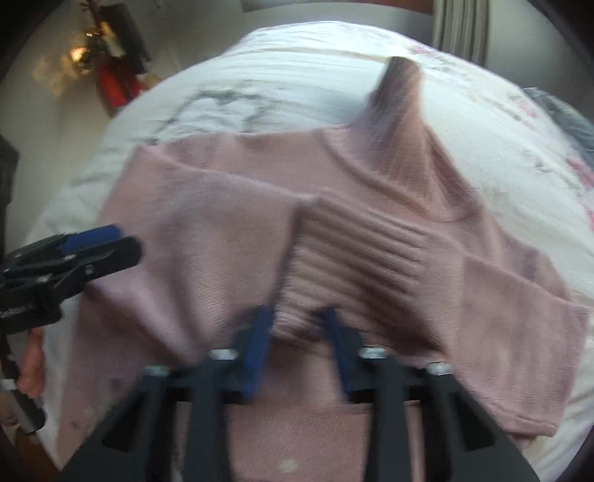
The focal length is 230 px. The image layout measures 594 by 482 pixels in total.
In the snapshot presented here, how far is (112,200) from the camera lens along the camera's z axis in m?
0.146

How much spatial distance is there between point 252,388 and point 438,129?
27.8 cm

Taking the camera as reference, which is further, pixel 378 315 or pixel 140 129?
pixel 140 129

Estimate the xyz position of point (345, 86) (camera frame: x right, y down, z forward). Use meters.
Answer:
(0.059, -0.202, 0.219)

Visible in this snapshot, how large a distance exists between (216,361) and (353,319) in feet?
0.229

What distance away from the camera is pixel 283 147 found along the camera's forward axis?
0.516 ft

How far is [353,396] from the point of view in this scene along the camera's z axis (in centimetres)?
6.0

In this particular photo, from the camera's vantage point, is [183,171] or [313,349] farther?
[183,171]

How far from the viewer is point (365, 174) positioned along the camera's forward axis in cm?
14.4

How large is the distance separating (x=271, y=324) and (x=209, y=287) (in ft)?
0.123

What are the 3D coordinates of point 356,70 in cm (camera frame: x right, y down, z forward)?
(8.9, -27.3, 25.2)

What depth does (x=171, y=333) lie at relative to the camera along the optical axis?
0.104 metres

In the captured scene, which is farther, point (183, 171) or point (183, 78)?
point (183, 78)

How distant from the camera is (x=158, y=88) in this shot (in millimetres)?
279

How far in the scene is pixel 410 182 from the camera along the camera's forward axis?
5.50 inches

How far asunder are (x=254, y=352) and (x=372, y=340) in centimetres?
6.4

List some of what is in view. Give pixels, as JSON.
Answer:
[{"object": "ribbed sleeve cuff", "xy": [356, 255]}]

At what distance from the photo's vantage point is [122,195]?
0.483 ft
